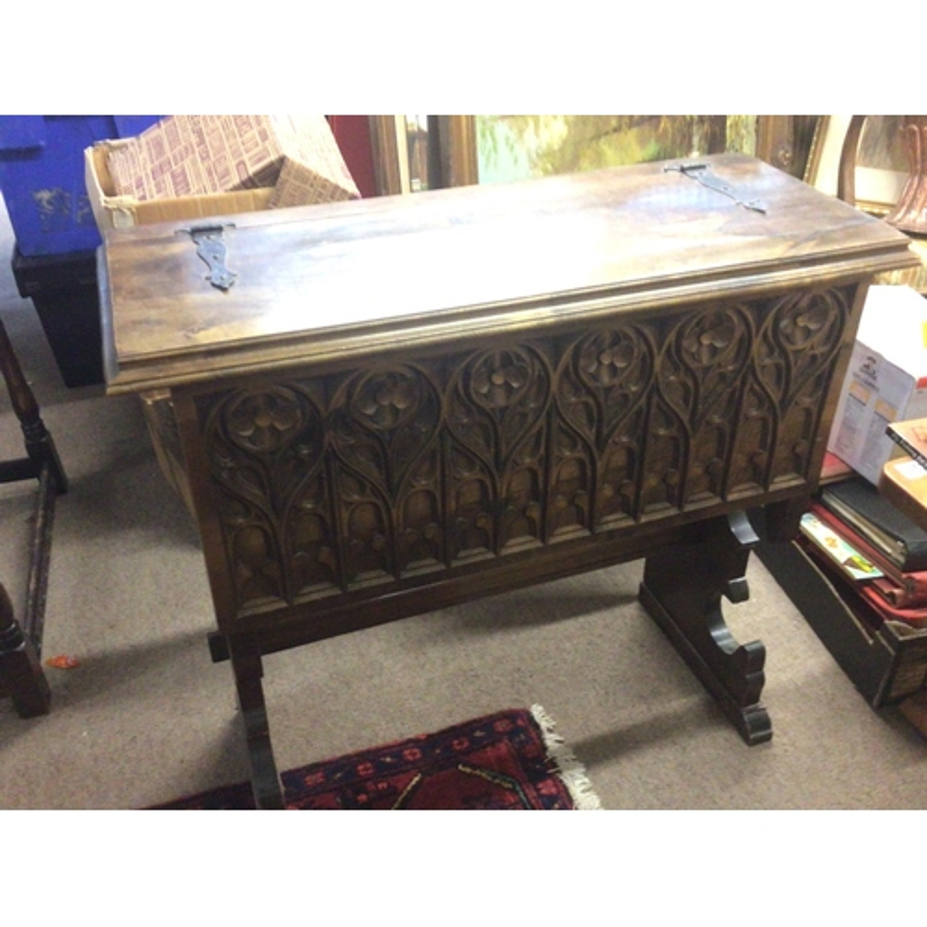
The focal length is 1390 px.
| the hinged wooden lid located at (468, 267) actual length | 86 centimetres |
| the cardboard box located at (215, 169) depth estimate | 201 centimetres |
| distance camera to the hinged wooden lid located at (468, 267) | 149 centimetres |
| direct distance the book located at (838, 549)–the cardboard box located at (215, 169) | 104 centimetres |
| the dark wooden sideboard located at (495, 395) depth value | 147 centimetres |
